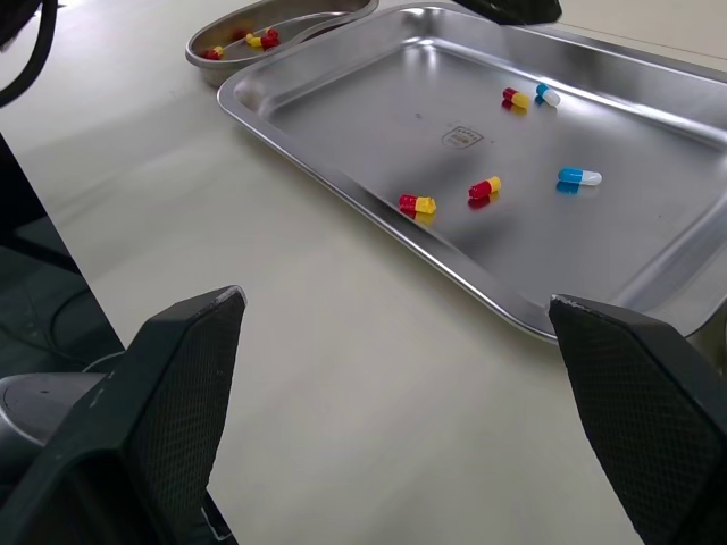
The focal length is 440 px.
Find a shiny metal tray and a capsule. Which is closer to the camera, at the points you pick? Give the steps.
Shiny metal tray: pixel (384, 107), depth ≈ 30.7 cm
Capsule: pixel (579, 176), depth ≈ 22.5 cm
Comparison: 22.5 < 30.7
Closer: capsule
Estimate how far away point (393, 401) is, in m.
0.166
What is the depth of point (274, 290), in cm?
21.1
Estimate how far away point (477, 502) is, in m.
0.137
